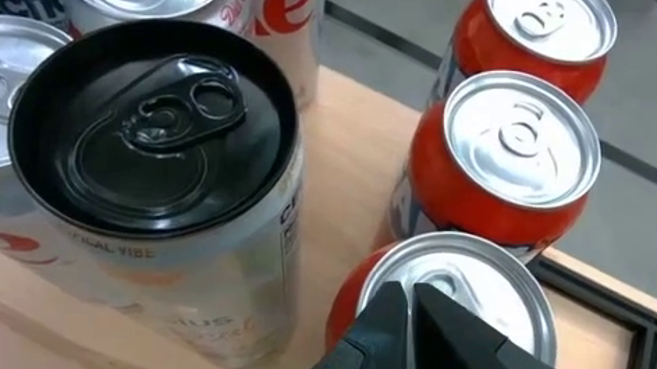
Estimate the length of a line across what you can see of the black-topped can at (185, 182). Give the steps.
Physical size: about 5.2 cm
Endpoints: (99, 264), (288, 85)
Size in the image = sqrt((288 - 99)^2 + (264 - 85)^2) = 260 px
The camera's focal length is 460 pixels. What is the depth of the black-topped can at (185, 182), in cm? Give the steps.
Distance = focal length * physical size / size in the image = 460 * 5.2 / 260 = 9.2 cm
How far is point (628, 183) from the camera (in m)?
1.587
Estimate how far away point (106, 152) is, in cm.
8.7
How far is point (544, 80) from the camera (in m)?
0.168
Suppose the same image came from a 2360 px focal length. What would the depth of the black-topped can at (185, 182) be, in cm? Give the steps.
Distance = focal length * physical size / size in the image = 2360 * 5.2 / 260 = 47.2 cm
